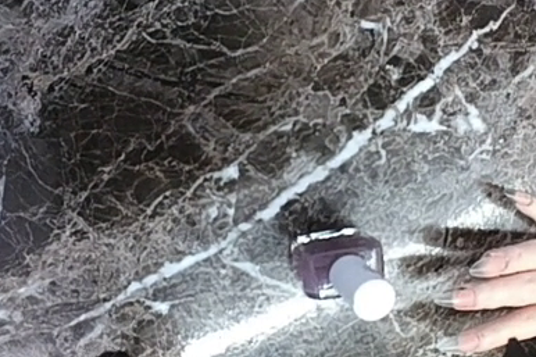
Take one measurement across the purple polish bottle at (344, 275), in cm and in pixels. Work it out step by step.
Actual size ≈ 3.4 cm
Endpoints: (303, 288), (382, 265)
Size in the image = √((382 - 303)² + (288 - 265)²) = 82 px
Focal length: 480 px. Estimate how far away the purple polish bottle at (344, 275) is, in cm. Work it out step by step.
Distance from the camera = focal length · actual size / size in the image = 480 · 3.4 / 82 = 19.9 cm
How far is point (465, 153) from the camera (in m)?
0.234
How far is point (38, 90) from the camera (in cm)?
19.1
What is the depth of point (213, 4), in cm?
20.8
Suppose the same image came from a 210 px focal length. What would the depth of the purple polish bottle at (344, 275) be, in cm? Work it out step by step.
Distance from the camera = focal length · actual size / size in the image = 210 · 3.4 / 82 = 8.7 cm
